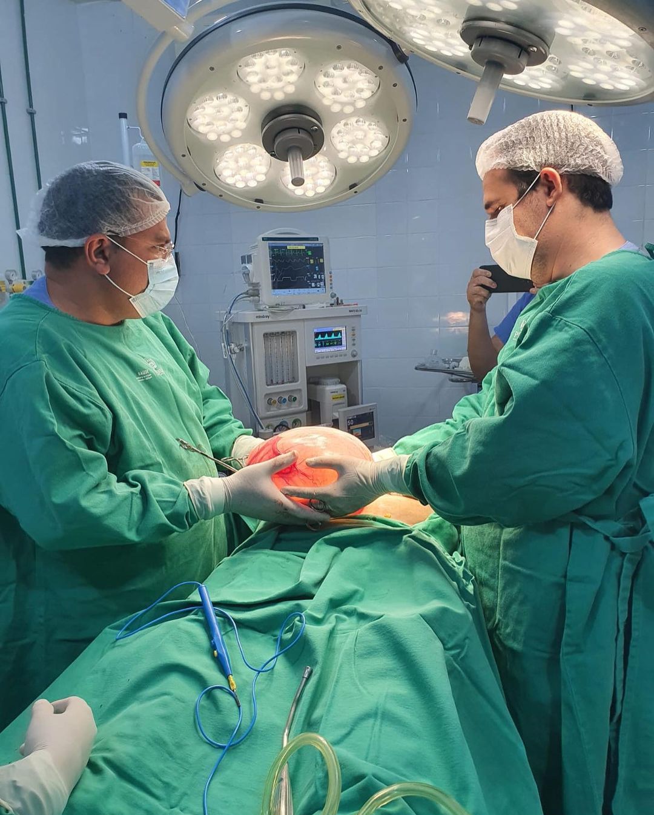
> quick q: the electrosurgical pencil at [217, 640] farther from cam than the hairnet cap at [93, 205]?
No
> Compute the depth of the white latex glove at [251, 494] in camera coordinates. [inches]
Around 54.8 inches
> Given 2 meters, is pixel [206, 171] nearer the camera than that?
Yes
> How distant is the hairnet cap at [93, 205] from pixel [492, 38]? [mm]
Around 732 millimeters
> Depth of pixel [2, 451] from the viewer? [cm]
Around 121.6 centimeters
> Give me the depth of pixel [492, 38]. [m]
Around 0.953 meters
